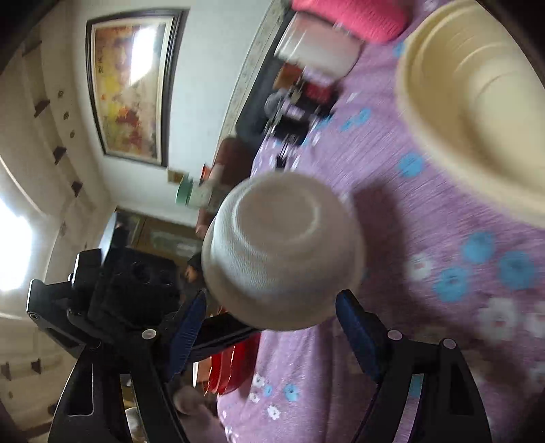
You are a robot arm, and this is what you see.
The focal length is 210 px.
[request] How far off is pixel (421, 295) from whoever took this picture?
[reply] 107mm.
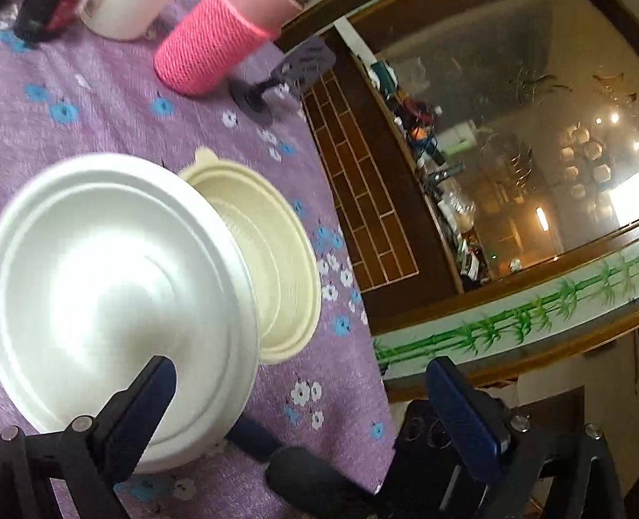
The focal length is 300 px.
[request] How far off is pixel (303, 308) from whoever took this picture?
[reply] 240mm.
